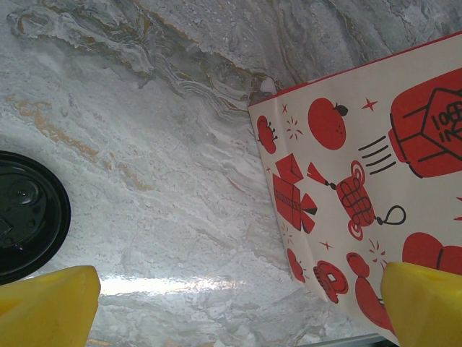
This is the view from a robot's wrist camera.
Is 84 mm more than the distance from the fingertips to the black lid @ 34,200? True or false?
False.
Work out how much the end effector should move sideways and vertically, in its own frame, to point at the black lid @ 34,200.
Left: 151 mm, down: 36 mm.
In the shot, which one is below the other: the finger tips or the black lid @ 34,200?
The finger tips.
